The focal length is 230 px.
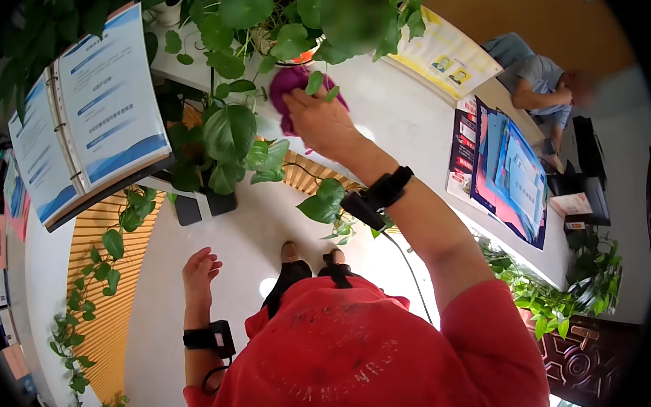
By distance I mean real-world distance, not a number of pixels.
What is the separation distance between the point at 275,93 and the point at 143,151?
251mm

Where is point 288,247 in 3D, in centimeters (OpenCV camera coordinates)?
(-18.7, 22.6, 116.7)

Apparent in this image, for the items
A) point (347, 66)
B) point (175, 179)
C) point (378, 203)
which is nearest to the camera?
point (378, 203)

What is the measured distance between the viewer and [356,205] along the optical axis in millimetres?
323

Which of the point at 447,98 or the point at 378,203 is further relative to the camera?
the point at 447,98

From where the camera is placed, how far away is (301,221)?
1.21 metres

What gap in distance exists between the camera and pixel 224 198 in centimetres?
112.4

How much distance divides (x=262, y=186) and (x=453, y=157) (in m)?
0.97

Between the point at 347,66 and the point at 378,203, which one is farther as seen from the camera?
the point at 347,66

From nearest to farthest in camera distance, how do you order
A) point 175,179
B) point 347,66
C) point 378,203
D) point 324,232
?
point 378,203
point 347,66
point 175,179
point 324,232

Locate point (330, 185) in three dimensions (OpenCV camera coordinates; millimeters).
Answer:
(15, -49, 631)

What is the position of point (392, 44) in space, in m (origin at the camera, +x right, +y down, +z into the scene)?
(0.063, -0.142, 0.168)

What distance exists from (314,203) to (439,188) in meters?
0.36

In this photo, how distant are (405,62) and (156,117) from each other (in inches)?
18.34

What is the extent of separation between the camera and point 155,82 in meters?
0.33

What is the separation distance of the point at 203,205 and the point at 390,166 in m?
1.08

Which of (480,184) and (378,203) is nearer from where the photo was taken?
(378,203)

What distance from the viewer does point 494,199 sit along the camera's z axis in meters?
0.41

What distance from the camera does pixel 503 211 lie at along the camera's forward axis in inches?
16.31

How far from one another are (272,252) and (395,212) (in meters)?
1.04

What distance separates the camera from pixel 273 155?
46.2cm

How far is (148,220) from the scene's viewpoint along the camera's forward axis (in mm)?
1048

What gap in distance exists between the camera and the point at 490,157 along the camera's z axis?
1.331ft
